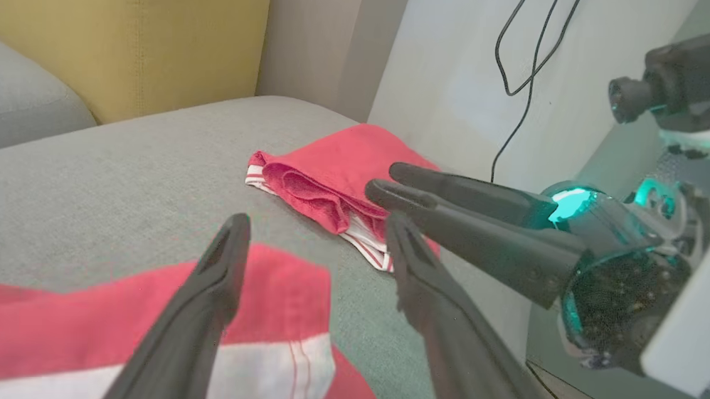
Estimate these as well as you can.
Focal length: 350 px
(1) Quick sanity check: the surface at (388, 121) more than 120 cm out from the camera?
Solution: No.
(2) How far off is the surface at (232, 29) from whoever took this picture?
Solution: 58.0 cm.
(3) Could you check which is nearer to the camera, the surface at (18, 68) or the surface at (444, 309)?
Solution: The surface at (444, 309).
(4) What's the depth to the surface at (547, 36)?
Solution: 73.7 cm.
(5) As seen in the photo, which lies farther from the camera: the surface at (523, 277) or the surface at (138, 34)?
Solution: The surface at (138, 34).
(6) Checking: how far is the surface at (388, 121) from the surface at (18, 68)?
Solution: 78.9 cm.
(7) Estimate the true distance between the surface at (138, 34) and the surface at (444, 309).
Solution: 57.7 cm.
